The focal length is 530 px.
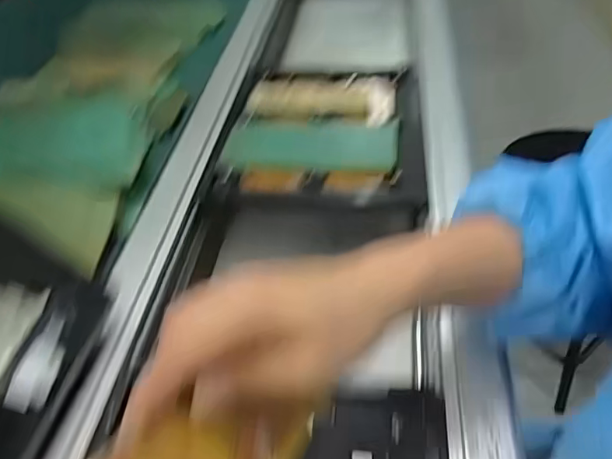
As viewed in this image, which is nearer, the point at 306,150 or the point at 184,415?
the point at 184,415

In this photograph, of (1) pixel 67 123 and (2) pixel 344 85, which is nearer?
(1) pixel 67 123

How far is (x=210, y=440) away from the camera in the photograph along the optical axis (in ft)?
0.84

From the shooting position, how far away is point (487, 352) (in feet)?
1.16

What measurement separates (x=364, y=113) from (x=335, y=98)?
0.04 metres

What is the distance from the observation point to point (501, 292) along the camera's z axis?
31.5cm

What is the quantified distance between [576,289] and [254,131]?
378mm

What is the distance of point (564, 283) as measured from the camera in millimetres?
308

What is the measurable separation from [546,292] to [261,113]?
0.42 m

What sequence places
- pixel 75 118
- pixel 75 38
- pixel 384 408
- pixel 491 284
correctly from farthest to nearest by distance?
1. pixel 75 38
2. pixel 75 118
3. pixel 384 408
4. pixel 491 284

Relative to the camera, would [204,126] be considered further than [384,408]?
Yes

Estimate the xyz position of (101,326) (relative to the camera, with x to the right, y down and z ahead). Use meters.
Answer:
(-0.156, 0.074, 0.416)

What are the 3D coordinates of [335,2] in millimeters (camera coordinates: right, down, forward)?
(64, -492, 1135)

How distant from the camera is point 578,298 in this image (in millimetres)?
313

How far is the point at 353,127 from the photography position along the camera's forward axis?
1.980 ft

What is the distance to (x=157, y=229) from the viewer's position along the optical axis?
597 mm

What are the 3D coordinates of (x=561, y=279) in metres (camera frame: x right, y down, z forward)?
(0.150, 0.029, 0.307)

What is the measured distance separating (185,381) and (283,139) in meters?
0.38

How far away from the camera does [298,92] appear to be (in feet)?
2.12

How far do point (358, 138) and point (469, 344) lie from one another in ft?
1.01

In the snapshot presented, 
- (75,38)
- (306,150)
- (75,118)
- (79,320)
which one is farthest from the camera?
(75,38)

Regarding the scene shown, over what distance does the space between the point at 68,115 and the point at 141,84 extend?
0.12 metres

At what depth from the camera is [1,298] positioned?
425 mm
